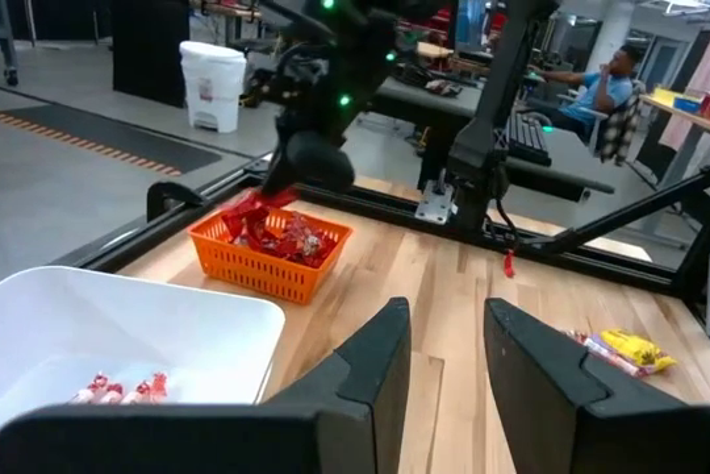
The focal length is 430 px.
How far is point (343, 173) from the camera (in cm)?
38.5
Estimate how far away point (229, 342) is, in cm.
34.1
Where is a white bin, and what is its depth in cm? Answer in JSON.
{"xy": [212, 63], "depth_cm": 324.5}
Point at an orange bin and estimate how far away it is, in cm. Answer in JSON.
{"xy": [250, 269], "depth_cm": 45.2}
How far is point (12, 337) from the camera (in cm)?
30.0
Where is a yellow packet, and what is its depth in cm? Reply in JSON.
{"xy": [640, 353], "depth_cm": 49.0}
